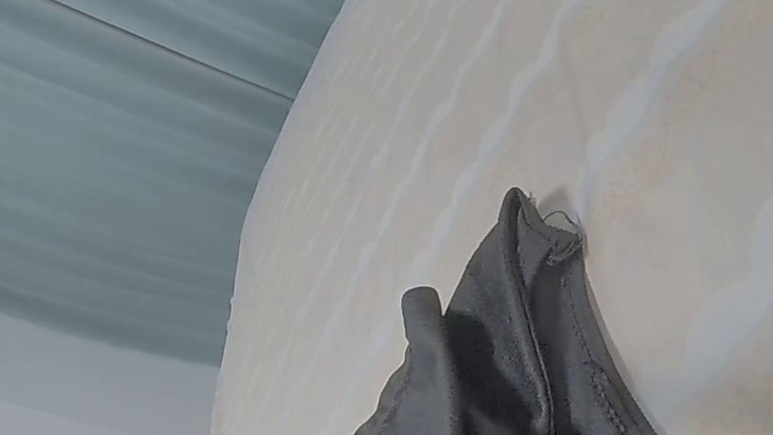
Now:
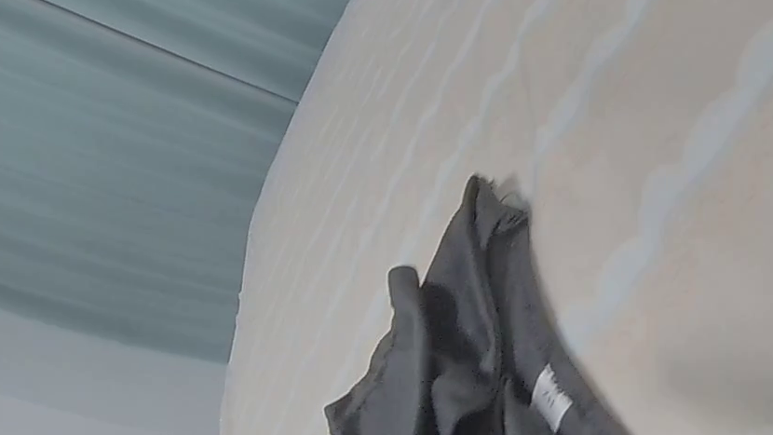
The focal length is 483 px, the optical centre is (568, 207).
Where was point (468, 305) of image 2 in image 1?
[508, 350]
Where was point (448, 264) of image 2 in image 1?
[478, 294]
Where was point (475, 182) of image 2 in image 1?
[514, 197]
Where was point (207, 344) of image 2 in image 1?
[204, 347]
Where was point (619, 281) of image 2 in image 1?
[723, 339]
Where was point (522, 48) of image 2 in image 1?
[561, 38]
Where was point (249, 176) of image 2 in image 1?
[244, 176]
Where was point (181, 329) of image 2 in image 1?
[175, 331]
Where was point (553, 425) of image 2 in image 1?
out of view
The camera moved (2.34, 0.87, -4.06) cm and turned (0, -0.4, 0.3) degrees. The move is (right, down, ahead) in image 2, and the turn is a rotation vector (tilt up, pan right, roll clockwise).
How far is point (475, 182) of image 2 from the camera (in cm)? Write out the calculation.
In image 1: (514, 197)
Lens distortion: small
Corrected for the turn = (514, 197) rotated by (0, 0.4, -0.3) degrees = (517, 197)
Disparity in x = 517 - 475 = 42 px
Pixels from centre = 517 - 568 = -51 px
Depth = (focal length * move right - pixels from centre * move ahead) / disparity = (483 * 2.34 - (-51) * (-4.06)) / 42 = (1130.22 - 207.06) / 42 = 923.16 / 42 = 22.0 cm
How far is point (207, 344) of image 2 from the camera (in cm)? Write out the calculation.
In image 1: (204, 347)
Lens distortion: too large to triangulate
Depth ~ 202.1 cm
